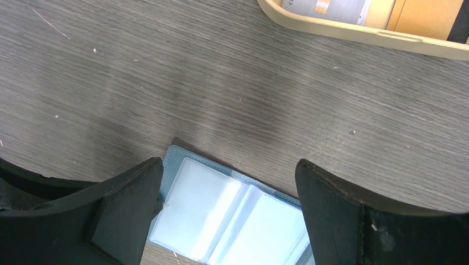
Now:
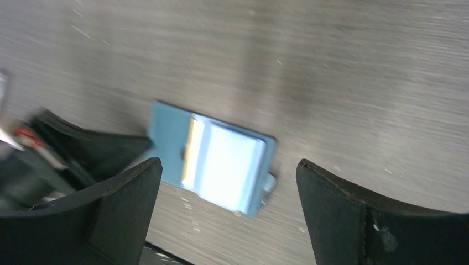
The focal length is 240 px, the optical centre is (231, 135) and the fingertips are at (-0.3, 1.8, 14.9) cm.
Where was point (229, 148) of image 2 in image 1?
[271, 219]
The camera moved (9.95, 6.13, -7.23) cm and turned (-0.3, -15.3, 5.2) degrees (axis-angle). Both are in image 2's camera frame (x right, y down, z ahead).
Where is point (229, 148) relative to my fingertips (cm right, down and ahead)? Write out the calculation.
Same point in image 1: (271, 219)
Lens distortion: small
With the camera's turn undone = (271, 219) rotated by (0.3, 15.3, -5.2) degrees = (350, 218)
Disparity in x = 350 - 229 = 121 px
Pixels from centre = 350 - 231 = 119 px
Depth = (focal length × move right - pixels from centre × move ahead) / disparity = (240 × 9.95 - 119 × (-7.23)) / 121 = (2388 - (-860.37)) / 121 = 3248.37 / 121 = 26.8 cm
Right of the camera = (x - centre x) × depth / focal length = (229 - 231) × 26.8 / 240 = -0.2 cm
Down from the camera = (y - centre y) × depth / focal length = (148 - 135) × 26.8 / 240 = 1.5 cm
From the fingertips = (right, down, depth) - fingertips = (-0.2, 1.5, 26.8) - (-0.3, 1.8, 14.9) = (0.1, -0.3, 11.9) cm
Between the fingers? no
